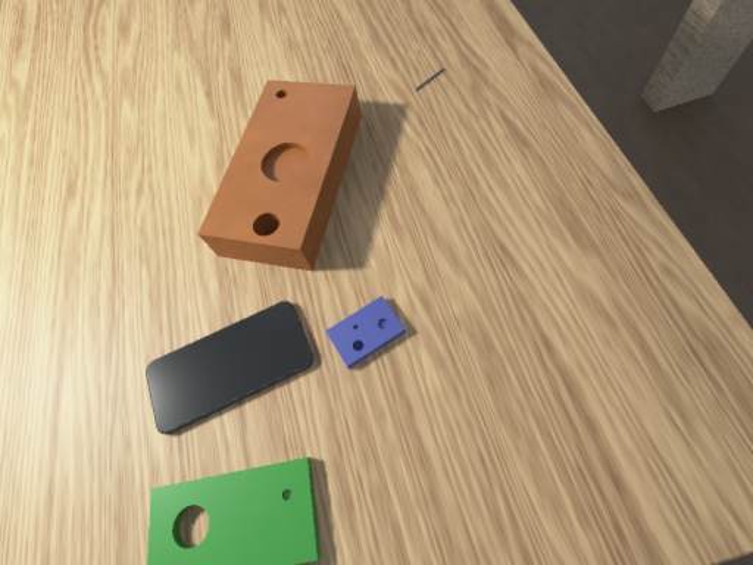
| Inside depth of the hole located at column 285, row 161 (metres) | 0.01 |
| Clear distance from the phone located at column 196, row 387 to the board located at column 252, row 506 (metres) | 0.04 |
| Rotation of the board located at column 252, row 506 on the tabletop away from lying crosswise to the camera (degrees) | 10 |
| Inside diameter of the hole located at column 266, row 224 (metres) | 0.03 |
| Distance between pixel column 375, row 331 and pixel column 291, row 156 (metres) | 0.21 |
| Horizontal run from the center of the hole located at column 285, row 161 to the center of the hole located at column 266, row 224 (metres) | 0.08 |
